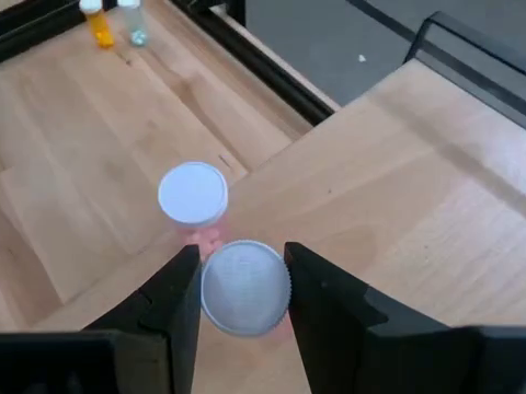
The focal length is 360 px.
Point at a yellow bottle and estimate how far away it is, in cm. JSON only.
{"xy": [101, 25], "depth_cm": 45.9}
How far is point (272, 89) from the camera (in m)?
0.430
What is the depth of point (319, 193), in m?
0.199
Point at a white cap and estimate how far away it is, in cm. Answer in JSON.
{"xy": [194, 196], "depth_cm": 13.3}
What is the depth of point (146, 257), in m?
0.186
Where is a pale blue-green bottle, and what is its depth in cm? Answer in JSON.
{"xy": [135, 21], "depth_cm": 46.0}
